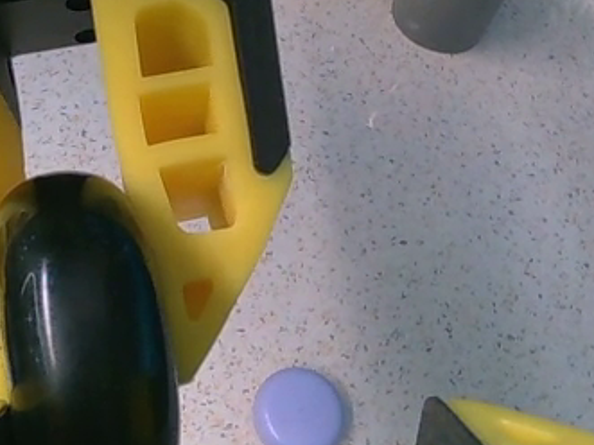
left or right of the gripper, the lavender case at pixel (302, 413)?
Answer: Right
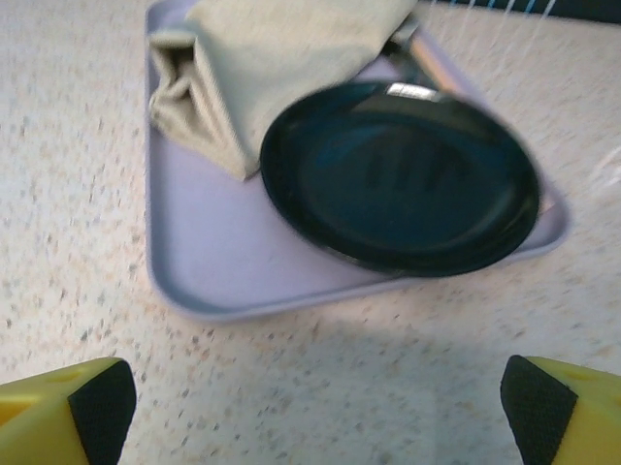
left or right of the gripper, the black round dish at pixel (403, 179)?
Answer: Right
